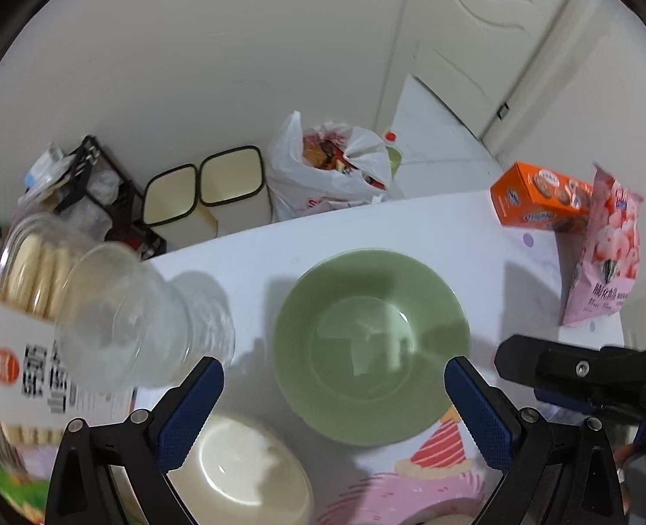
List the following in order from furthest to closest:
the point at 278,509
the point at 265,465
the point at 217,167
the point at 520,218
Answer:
1. the point at 217,167
2. the point at 520,218
3. the point at 265,465
4. the point at 278,509

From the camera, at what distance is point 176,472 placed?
0.132m

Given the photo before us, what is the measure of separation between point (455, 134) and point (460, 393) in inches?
59.95

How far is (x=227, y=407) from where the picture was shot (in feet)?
0.598

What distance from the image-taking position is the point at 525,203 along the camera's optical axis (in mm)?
194

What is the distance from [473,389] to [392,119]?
983 millimetres

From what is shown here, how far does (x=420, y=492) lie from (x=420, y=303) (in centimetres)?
17.0

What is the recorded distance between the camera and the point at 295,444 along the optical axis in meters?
0.173

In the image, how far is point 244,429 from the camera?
0.177 m

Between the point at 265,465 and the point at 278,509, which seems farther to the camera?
the point at 265,465

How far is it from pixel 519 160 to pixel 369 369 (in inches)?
55.23

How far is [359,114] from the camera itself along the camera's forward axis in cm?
80.4

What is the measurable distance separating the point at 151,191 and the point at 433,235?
3.006ft

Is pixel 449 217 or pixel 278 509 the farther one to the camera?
pixel 449 217

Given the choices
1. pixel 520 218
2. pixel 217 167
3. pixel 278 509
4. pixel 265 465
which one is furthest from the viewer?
pixel 217 167

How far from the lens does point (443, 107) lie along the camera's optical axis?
131.2cm

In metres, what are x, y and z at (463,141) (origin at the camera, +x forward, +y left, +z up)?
(1.210, -0.745, 0.671)

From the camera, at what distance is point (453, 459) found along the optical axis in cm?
16.5

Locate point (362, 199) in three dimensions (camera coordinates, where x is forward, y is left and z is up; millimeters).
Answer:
(721, -107, 175)

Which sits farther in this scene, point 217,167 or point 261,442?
point 217,167

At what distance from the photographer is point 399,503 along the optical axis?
0.152m

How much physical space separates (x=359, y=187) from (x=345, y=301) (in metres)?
0.558

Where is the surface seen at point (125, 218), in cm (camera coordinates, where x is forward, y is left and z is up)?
(68.8, 63.7, 15.5)
